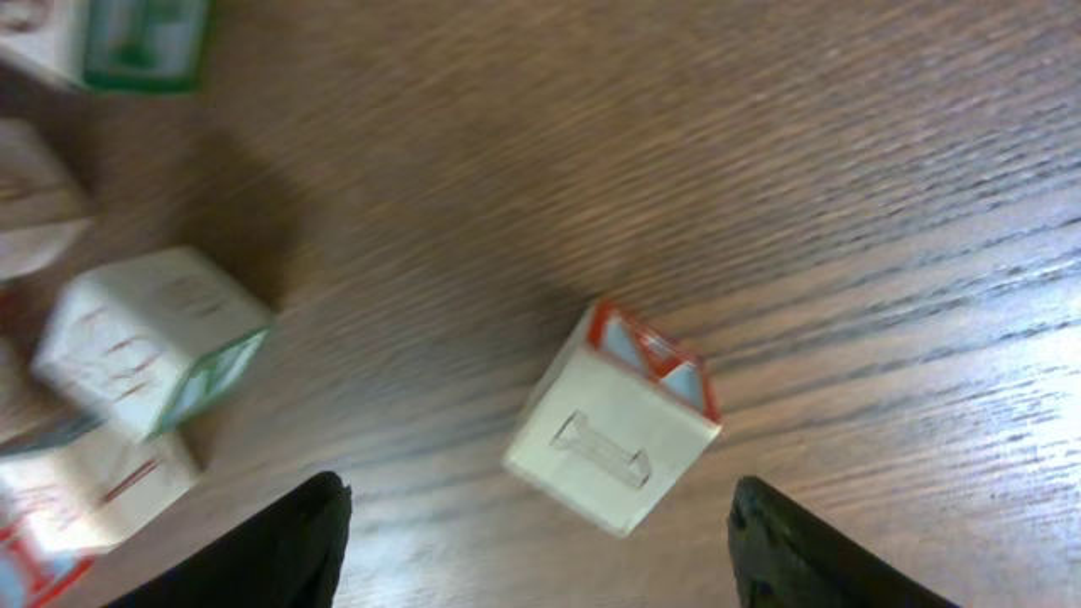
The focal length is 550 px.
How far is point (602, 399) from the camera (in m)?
0.109
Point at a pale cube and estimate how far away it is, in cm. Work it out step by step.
Position in the image: (159, 328)
Endpoints: (91, 410), (209, 262)
Apparent size = sqrt((209 - 91)^2 + (410 - 262)^2) = 189 px
True size ≈ 4.8 cm
Depth = focal length * true size / apparent size = 550 * 4.8 / 189 = 14.0 cm
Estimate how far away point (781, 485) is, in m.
0.141
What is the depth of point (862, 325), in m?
0.125
